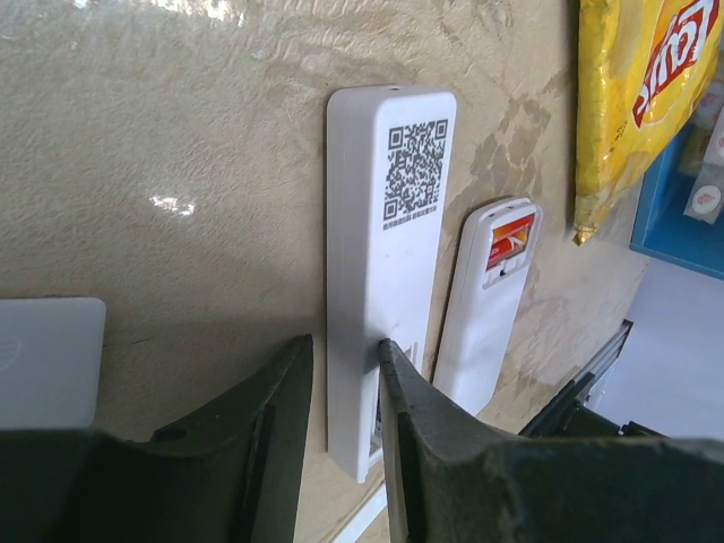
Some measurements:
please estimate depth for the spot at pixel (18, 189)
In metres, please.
Estimated at 0.078 m.

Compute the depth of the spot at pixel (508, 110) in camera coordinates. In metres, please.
I'd say 0.190 m.

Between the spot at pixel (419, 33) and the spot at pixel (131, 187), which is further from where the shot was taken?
Probably the spot at pixel (419, 33).

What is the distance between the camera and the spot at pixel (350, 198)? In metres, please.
Around 0.119 m.

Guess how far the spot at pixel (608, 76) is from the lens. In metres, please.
The spot at pixel (608, 76) sits about 0.209 m away.

